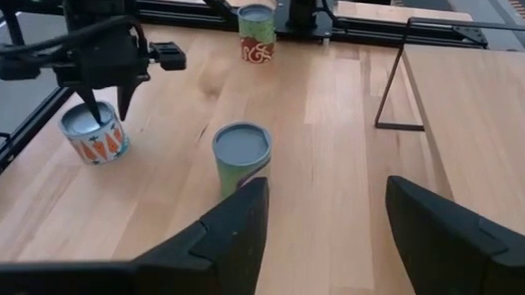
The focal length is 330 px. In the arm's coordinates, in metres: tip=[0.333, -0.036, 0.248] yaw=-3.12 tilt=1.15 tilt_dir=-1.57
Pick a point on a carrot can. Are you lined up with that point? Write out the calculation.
Carrot can: at (98, 139)
Going straight down, the gripper lands: below the picture
Error right in the picture ≈ -0.253 m
Error up in the picture ≈ 0.218 m
Picture right, in the arm's axes = (cos(yaw), sin(yaw)) = (cos(-3.12), sin(-3.12)) = (-1.000, -0.022)
Picture up, in the arm's axes = (-sin(yaw), cos(yaw)) = (0.022, -1.000)
Move = error right · picture right + error up · picture up = -0.253 · (-1.000, -0.022) + 0.218 · (0.022, -1.000) = (0.258, -0.212) m
Goal = tip + move = (0.333, -0.036) + (0.258, -0.212) = (0.591, -0.248) m
Length of the move = √(0.258² + (-0.212)²) = 0.334 m
Lined up (within 0.02 m)? 0.334 ≥ 0.02, so no
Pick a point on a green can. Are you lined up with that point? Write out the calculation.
Green can: at (240, 139)
Going straight down, the gripper lands: below the picture
Error right in the picture ≈ -0.069 m
Error up in the picture ≈ 0.191 m
Picture right, in the arm's axes = (cos(yaw), sin(yaw)) = (cos(-3.12), sin(-3.12)) = (-1.000, -0.022)
Picture up, in the arm's axes = (-sin(yaw), cos(yaw)) = (0.022, -1.000)
Move = error right · picture right + error up · picture up = -0.069 · (-1.000, -0.022) + 0.191 · (0.022, -1.000) = (0.073, -0.189) m
Goal = tip + move = (0.333, -0.036) + (0.073, -0.189) = (0.406, -0.225) m
Length of the move = √(0.073² + (-0.189)²) = 0.203 m
Lined up (within 0.02 m)? 0.203 ≥ 0.02, so no
